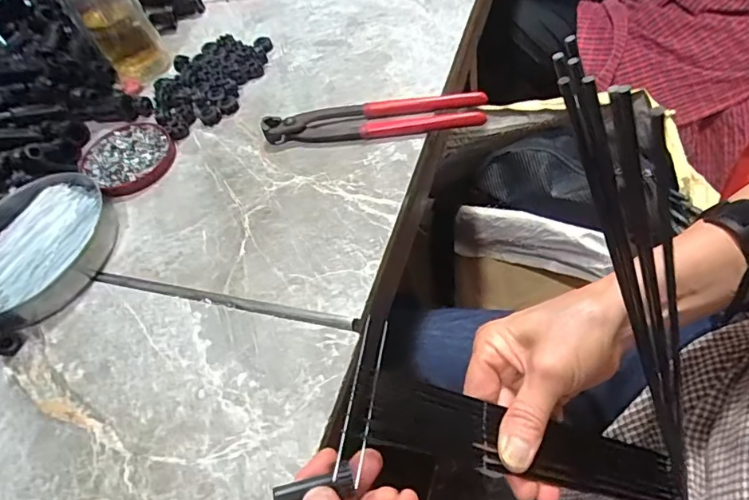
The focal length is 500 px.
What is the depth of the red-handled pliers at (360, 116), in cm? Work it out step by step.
Edge pixels: (260, 128), (485, 103)
True size across the line of sight ~ 21.0 cm
Apparent size = sqrt((485 - 260)**2 + (128 - 103)**2) = 226 px
Depth = focal length * true size / apparent size = 500 * 21.0 / 226 = 46.5 cm
